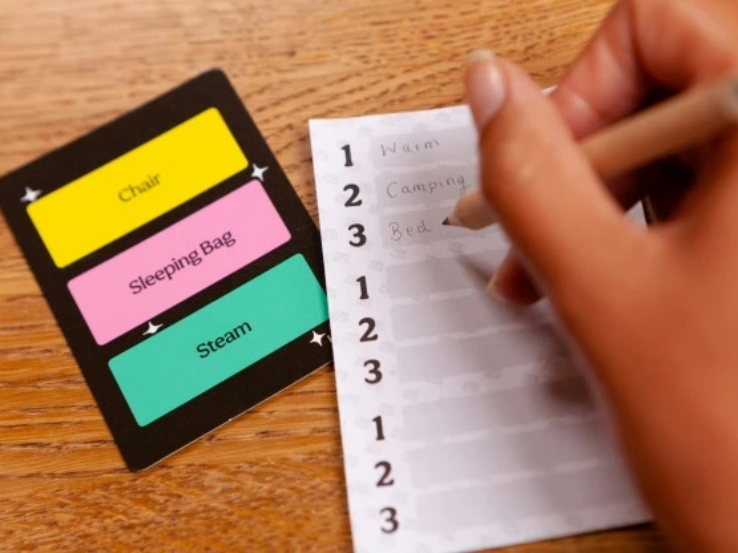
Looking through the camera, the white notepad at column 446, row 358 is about 25.8 cm away.
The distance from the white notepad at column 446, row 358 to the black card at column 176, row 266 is 7.8 cm.
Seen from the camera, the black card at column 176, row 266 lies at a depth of 27.3 cm.
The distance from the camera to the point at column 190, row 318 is 26.8 cm.
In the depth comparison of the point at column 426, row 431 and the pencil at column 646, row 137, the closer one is the pencil at column 646, row 137.
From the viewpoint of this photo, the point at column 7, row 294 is 27.3 cm away.
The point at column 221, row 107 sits 28.6 cm from the camera.
